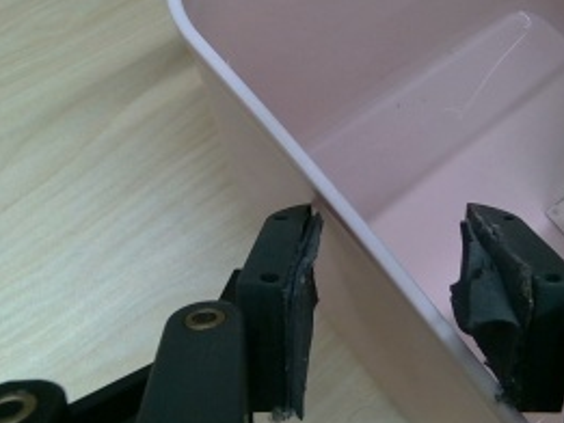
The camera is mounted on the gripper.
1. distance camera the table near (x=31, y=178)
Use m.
0.231 meters.
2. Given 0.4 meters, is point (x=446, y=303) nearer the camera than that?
Yes.
